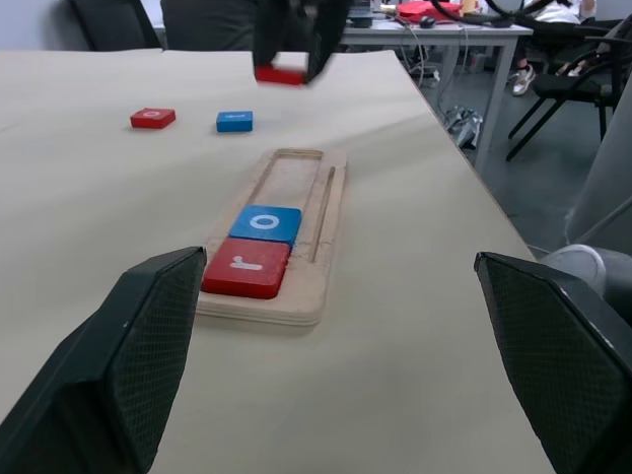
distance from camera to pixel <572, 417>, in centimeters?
6.3

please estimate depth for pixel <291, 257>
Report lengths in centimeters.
15.9

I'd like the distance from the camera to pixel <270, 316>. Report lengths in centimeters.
13.6

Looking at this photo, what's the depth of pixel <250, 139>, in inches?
11.8

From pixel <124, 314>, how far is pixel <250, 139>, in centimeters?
25.5

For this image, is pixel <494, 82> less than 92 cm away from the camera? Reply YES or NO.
NO

